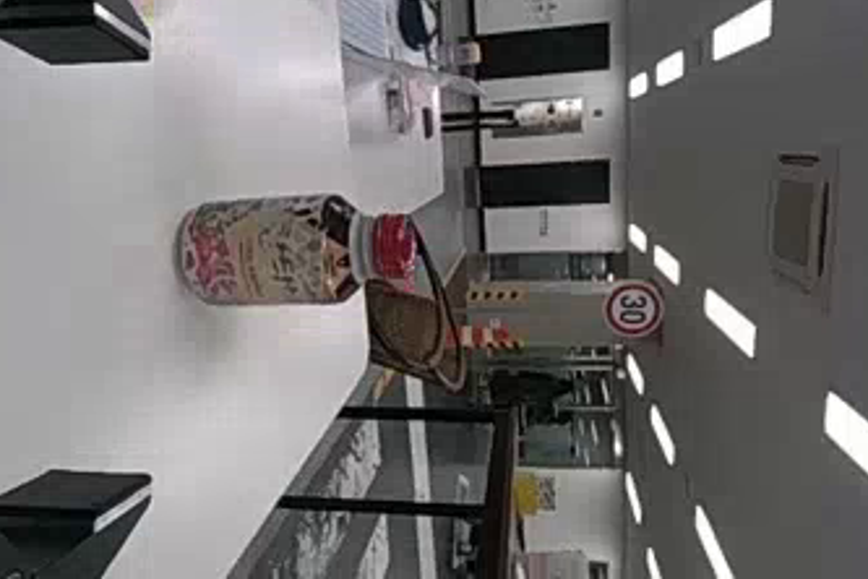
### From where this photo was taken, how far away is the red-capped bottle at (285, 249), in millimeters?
Around 310 millimeters.

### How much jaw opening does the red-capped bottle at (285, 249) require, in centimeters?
6.0 centimeters wide.

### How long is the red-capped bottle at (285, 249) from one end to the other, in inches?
Roughly 5.3 inches at its longest.

